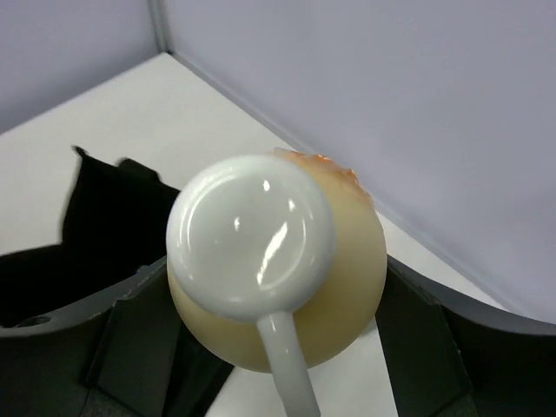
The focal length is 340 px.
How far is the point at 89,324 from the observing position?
0.241 ft

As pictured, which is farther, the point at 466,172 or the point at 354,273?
the point at 466,172

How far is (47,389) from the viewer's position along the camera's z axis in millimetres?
61

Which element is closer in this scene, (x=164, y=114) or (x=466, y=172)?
(x=466, y=172)

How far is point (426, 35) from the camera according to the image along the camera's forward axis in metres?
0.46

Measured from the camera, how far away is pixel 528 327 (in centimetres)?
6.5

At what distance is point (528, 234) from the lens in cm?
53.8

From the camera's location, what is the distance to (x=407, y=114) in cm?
56.0

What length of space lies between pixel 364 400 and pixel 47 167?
29.10 inches

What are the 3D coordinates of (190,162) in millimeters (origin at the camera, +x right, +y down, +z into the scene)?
(-196, -108, 734)

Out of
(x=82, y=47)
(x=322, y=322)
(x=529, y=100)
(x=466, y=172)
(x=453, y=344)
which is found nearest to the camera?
(x=453, y=344)

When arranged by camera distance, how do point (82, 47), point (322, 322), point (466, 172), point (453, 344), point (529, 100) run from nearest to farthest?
point (453, 344) → point (322, 322) → point (529, 100) → point (466, 172) → point (82, 47)

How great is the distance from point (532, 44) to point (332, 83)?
0.31m

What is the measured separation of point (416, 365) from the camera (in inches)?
3.76

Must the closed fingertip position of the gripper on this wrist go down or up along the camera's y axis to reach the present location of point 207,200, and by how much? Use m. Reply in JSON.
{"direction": "up", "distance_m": 0.022}

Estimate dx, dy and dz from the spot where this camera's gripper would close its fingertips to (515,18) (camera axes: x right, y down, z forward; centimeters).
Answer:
(27.1, -24.2, 23.8)

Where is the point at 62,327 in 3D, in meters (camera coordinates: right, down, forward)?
(-0.044, 0.023, 0.068)

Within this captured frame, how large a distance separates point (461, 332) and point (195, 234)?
0.06 m

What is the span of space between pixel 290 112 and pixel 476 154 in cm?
39.4

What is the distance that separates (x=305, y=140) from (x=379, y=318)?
685 mm

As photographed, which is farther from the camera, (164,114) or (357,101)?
(164,114)

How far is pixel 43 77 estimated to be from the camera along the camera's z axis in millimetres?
715

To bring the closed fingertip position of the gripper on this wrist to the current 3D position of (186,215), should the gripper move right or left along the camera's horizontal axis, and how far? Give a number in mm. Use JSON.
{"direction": "left", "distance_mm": 22}

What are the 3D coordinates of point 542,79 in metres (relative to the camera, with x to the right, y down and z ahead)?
(0.314, -0.160, 0.404)

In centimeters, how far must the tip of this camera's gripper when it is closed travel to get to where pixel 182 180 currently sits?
60.1

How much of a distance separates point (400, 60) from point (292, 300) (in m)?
0.53

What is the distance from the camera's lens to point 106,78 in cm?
82.7
